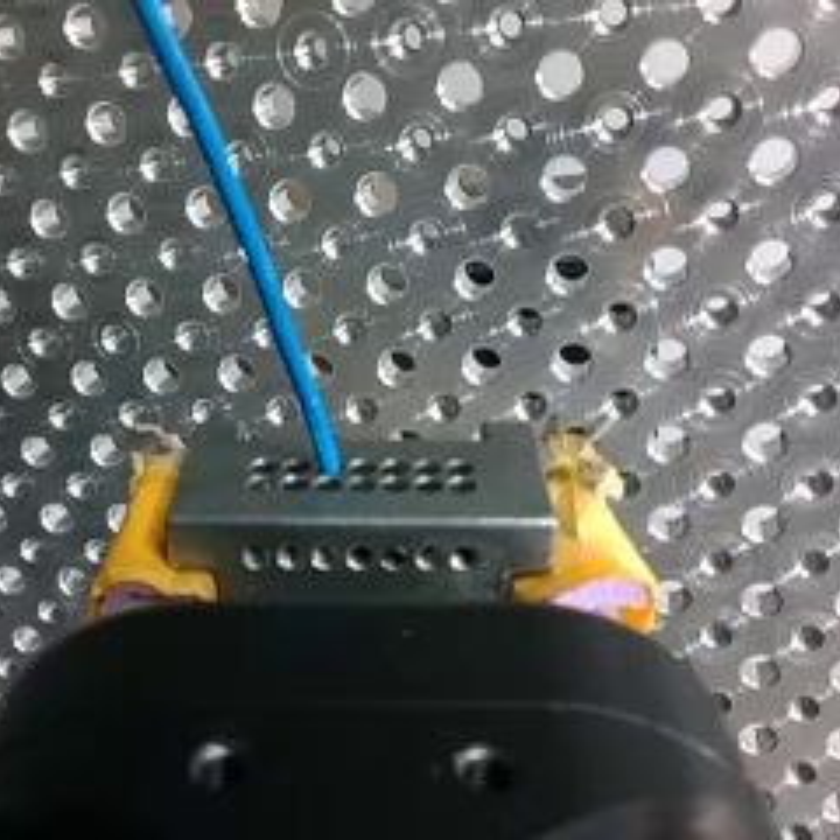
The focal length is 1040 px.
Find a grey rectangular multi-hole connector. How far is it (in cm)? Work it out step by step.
Position in the image: (414, 530)
Edge pixels: (168, 535), (552, 508)
Apparent size = √((552 − 168)² + (535 − 508)²) = 385 px
True size ≈ 4.4 cm
Depth = focal length × true size / apparent size = 1040 × 4.4 / 385 = 11.9 cm
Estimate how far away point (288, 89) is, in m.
0.224
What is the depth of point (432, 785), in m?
0.072
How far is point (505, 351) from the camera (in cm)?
23.6
